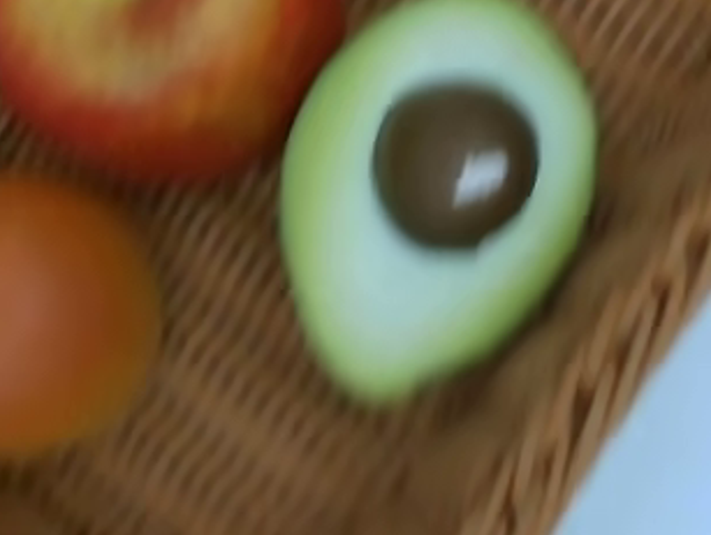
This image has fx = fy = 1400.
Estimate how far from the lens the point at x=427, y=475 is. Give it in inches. 11.6
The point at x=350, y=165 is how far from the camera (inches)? 10.5
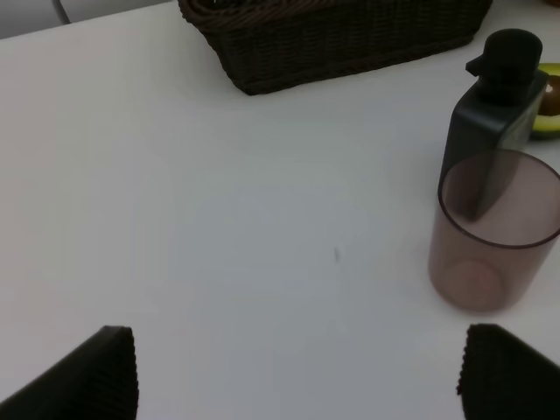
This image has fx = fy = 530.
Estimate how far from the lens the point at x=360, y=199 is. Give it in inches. 16.7
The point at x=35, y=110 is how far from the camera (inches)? 20.2
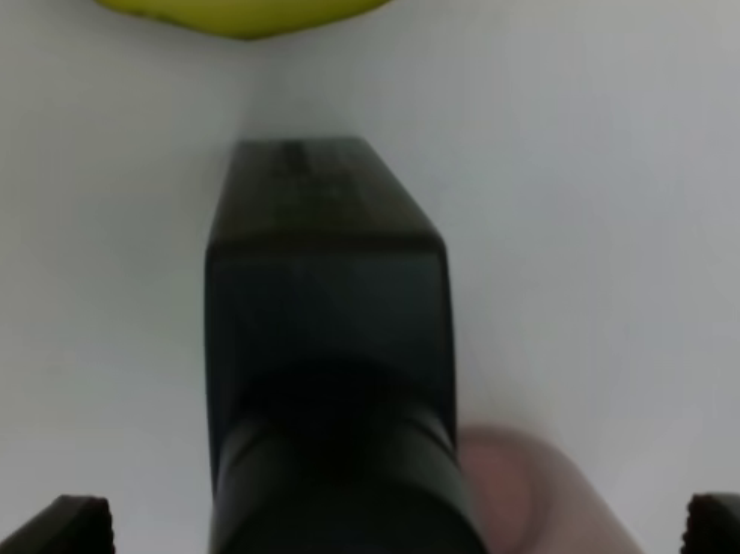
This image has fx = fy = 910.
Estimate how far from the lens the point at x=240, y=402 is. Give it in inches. 4.4
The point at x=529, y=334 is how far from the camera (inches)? 9.1
